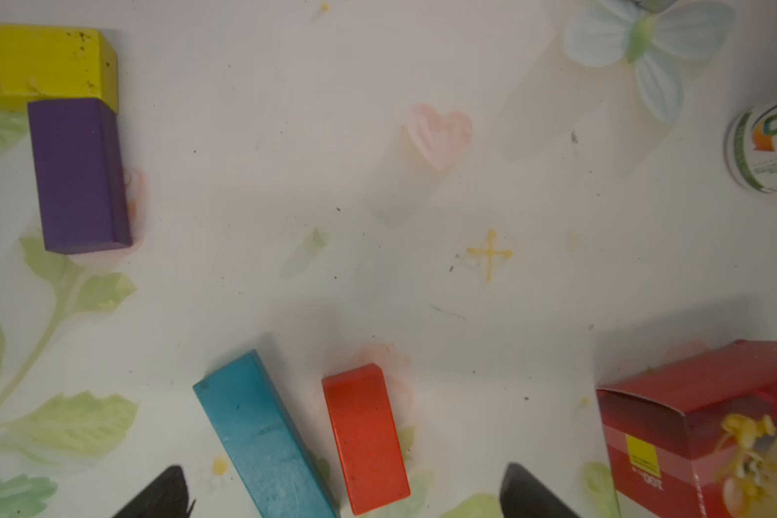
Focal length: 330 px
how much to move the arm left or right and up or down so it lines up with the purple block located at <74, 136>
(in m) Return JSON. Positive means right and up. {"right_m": -0.118, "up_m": 0.078}
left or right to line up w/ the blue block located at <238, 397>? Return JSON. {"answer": "left"}
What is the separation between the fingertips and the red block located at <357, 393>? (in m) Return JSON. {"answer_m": 0.063}
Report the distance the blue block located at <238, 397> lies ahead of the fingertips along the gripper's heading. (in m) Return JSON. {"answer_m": 0.051}
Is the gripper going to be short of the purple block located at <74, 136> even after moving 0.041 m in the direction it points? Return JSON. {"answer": true}
